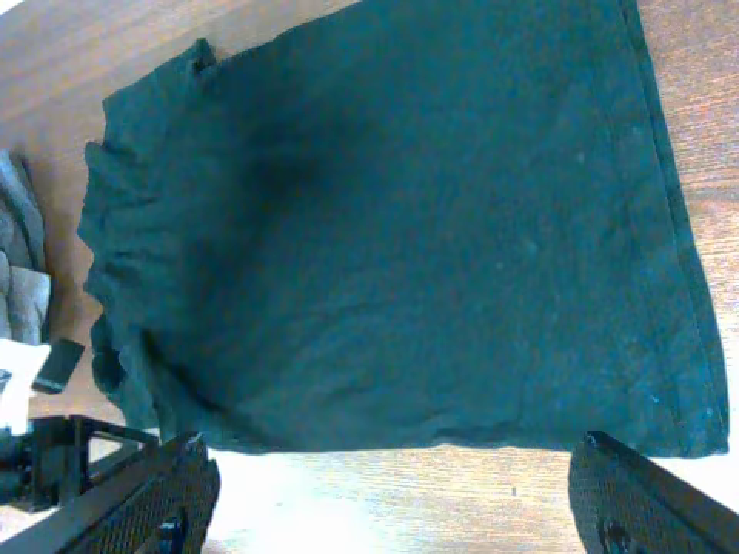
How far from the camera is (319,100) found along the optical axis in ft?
1.425

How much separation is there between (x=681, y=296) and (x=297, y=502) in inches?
13.21

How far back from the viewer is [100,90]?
1.903 ft

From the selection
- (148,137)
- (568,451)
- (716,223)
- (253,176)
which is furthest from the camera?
(148,137)

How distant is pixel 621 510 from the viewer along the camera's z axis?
7.4 cm

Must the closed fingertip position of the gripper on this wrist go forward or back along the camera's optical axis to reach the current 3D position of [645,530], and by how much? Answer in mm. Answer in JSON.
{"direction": "back", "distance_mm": 27}

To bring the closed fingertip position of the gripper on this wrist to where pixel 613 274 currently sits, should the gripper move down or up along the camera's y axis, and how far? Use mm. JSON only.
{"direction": "up", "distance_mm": 36}

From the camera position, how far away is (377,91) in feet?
1.341

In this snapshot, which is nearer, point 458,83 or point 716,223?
point 716,223

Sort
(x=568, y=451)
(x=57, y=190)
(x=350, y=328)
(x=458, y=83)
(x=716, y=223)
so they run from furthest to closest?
1. (x=57, y=190)
2. (x=350, y=328)
3. (x=458, y=83)
4. (x=568, y=451)
5. (x=716, y=223)

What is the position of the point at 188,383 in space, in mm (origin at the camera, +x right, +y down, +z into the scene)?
(-171, 101, 480)

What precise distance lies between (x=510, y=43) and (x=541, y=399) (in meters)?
0.256

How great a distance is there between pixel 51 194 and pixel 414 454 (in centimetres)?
53.2

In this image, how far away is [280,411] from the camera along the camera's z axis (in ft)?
1.422

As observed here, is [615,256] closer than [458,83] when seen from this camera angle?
Yes

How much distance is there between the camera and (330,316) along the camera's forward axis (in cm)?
41.8

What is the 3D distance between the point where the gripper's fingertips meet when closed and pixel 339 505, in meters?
0.349

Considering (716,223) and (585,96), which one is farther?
(585,96)

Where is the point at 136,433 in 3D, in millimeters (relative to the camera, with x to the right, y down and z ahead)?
(-201, 135, 439)

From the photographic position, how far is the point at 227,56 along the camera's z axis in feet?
1.615

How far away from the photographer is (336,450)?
40.7cm

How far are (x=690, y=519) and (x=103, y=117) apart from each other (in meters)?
0.653

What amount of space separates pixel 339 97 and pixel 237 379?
0.865ft

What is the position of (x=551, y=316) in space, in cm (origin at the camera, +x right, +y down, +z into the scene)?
(12.5, 2.7, 33.7)

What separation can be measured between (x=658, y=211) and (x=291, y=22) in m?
0.352

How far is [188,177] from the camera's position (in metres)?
0.495

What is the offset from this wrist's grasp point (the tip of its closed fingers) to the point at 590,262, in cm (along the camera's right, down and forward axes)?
(14.4, -4.4, 23.2)
